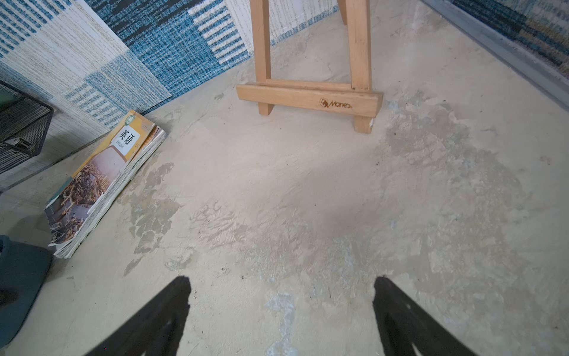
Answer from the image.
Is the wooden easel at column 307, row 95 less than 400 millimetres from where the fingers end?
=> yes
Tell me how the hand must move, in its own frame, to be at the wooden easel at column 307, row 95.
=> right 28 millimetres, up 62 millimetres, forward 186 millimetres
